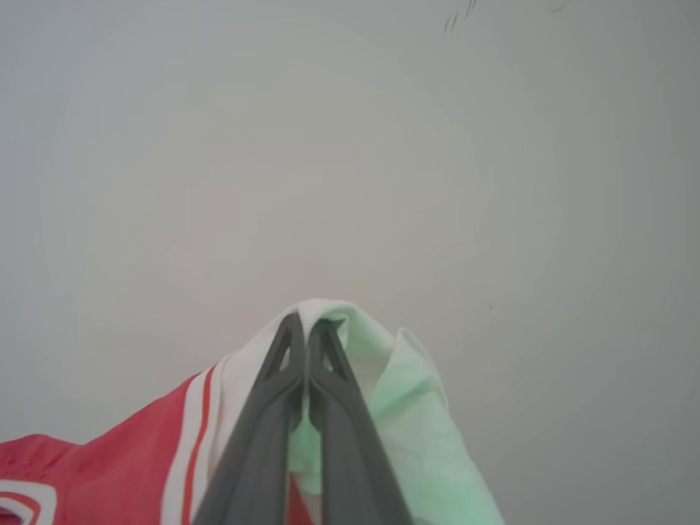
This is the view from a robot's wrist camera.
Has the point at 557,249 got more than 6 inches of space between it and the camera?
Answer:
yes
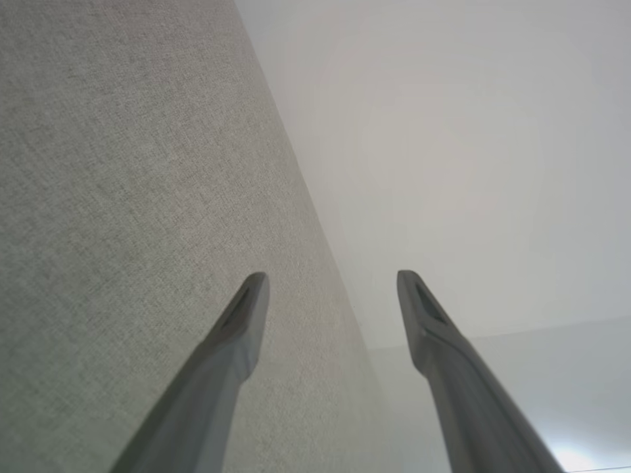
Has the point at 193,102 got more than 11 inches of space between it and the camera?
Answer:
no
